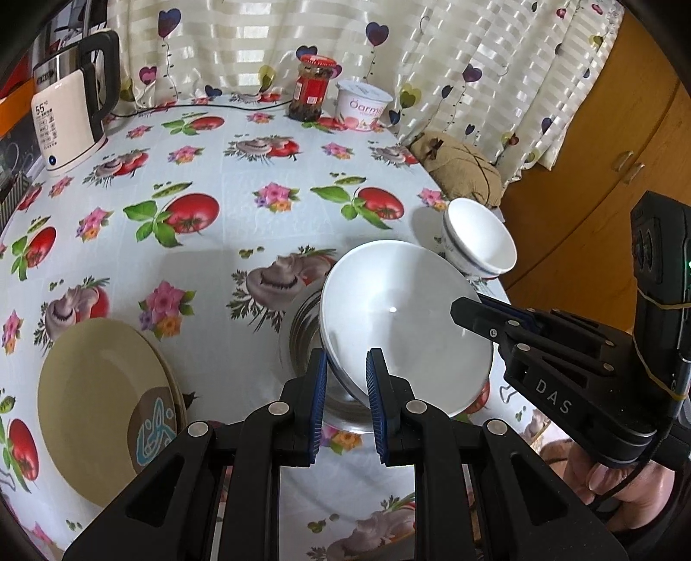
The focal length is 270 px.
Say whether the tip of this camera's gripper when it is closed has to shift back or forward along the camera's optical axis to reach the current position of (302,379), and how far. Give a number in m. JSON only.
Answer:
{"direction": "back", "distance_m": 0.032}

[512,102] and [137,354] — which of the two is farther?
[512,102]

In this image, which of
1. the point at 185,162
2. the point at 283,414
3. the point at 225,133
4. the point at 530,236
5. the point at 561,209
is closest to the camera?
the point at 283,414

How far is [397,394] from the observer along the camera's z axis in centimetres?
8.7

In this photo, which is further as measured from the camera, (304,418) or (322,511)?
(322,511)

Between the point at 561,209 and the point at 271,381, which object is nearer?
the point at 271,381

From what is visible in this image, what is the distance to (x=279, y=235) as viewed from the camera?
0.27 metres

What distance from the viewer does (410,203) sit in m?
0.37

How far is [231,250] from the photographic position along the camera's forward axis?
0.808 ft

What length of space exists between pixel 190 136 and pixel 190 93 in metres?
0.20

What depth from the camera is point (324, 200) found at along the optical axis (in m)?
0.32

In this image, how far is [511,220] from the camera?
2.874 ft

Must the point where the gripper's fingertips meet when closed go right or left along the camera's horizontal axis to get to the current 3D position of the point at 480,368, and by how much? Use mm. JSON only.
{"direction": "right", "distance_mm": 86}

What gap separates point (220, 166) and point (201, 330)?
0.771 feet

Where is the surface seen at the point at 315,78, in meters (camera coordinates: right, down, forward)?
(-0.049, -0.369, 0.355)

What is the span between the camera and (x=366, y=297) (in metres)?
0.17

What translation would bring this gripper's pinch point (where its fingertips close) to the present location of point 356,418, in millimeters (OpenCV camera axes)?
(8, 50, 30)

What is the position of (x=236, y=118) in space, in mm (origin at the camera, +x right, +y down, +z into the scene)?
(-201, -323, 393)

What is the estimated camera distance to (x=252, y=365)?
19.9 cm

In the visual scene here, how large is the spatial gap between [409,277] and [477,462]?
13.0cm

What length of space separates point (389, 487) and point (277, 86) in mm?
706

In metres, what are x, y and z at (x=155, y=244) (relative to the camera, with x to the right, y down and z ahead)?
(-0.196, -0.047, 0.223)

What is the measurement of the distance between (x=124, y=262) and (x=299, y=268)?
189mm

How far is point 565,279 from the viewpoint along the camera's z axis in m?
0.70

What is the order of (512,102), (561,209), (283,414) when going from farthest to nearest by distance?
(561,209) > (512,102) > (283,414)

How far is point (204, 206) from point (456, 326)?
0.28 m

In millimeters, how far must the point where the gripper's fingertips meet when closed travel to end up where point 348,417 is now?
57
